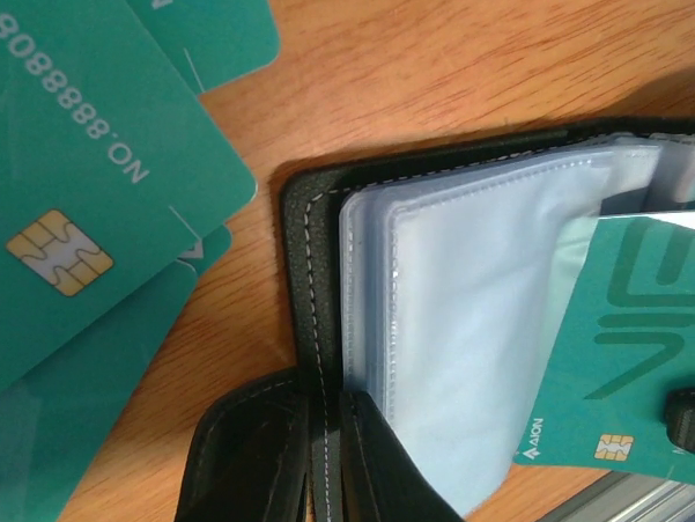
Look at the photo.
How much approach distance remains between the fingertips and the teal credit card at column 623, row 348 (millimeters)? 17
For the teal credit card at column 623, row 348, what's the left/right correction for the gripper (millimeters)? right: 71
